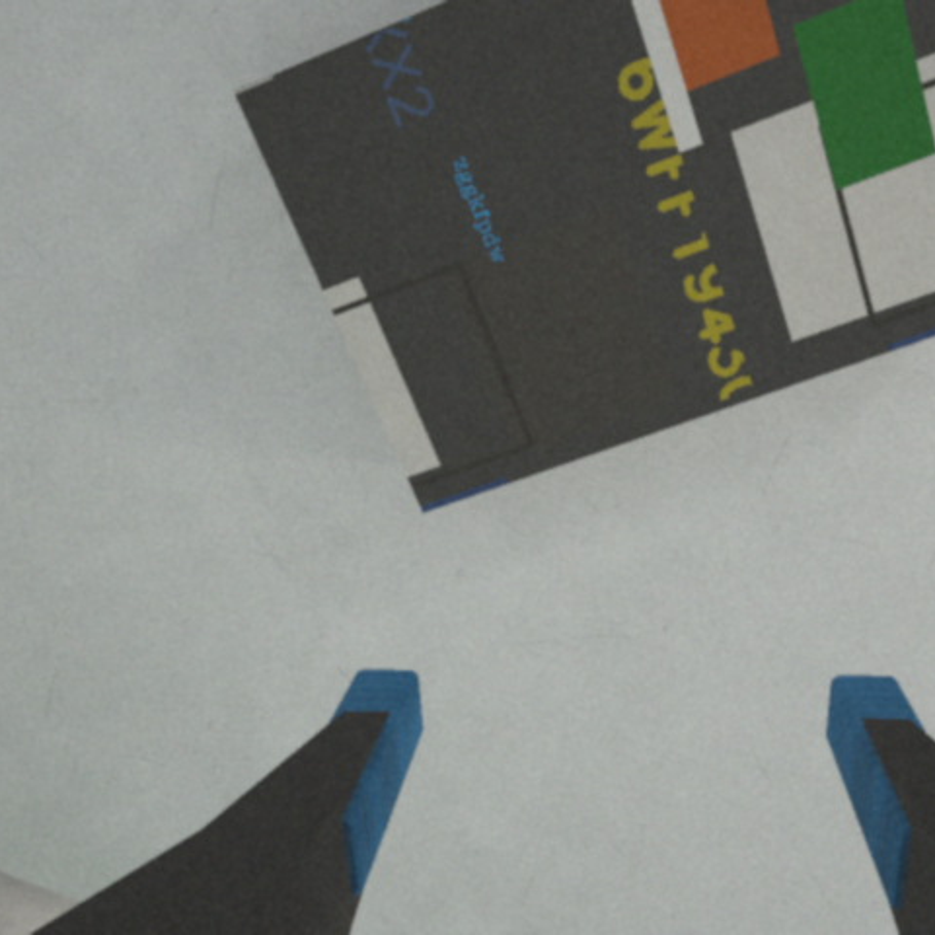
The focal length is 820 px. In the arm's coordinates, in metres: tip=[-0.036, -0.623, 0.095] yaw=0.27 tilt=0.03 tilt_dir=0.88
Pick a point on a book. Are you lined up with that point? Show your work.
Book: pixel (632, 211)
Going straight down, the gripper lands at: (612, 442)
Error right in the image ≈ 0.006 m
Error up in the image ≈ 0.073 m
Image right, in the arm's axes = (cos(yaw), sin(yaw)) = (cos(0.27), sin(0.27)) = (0.964, 0.267)
Image up, in the arm's axes = (-sin(yaw), cos(yaw)) = (-0.267, 0.964)
Move = error right · image right + error up · image up = 0.006 · (0.964, 0.267) + 0.073 · (-0.267, 0.964) = (-0.014, 0.072) m
Goal = tip + move = (-0.036, -0.623) + (-0.014, 0.072) = (-0.050, -0.551) m
Length of the move = √((-0.014)² + 0.072²) = 0.073 m
Lined up (within 0.02 m)? 0.073 ≥ 0.02, so no
